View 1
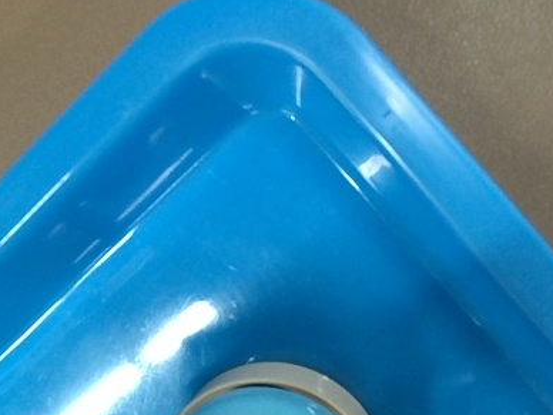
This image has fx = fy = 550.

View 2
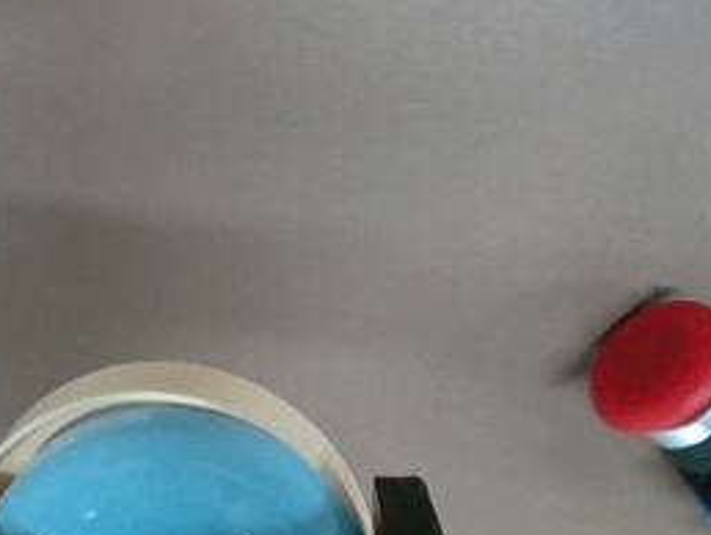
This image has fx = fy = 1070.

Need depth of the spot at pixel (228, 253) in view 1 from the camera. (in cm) 16.5cm
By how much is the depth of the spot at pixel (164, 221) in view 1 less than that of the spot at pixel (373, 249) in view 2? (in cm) 10.8cm
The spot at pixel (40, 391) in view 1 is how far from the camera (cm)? 17.8cm
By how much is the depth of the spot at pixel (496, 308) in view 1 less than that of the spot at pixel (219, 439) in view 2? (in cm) 2.0cm
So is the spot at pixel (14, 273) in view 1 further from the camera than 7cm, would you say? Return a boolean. true
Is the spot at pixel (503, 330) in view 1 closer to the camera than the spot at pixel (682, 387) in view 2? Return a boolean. true
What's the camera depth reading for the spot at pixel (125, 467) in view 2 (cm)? 14.7cm
